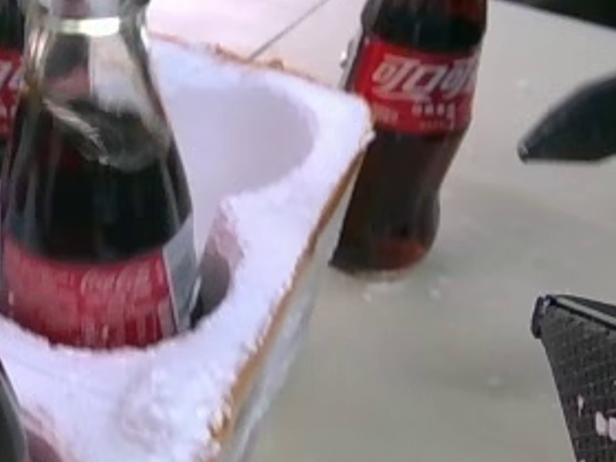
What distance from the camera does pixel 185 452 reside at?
18.4cm

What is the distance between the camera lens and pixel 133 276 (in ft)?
0.681

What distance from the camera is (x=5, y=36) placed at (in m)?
0.274

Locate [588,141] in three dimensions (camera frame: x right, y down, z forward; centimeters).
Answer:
(9.6, -3.1, 32.5)

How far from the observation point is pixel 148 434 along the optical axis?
0.187m

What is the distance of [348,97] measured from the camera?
31.2cm

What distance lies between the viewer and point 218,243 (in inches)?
9.71

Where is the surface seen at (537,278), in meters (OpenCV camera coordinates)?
(0.102, 0.022, 0.414)

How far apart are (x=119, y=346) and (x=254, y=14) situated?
44.3cm

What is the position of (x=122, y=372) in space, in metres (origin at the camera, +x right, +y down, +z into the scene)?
(-0.044, 0.033, 0.201)

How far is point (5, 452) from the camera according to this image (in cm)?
14.9

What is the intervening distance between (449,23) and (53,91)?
7.15 inches

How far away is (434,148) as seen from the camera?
1.178ft

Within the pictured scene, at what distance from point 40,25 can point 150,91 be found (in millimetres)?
30

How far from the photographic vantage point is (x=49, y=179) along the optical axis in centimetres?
20.0

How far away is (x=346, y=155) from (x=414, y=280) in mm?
128
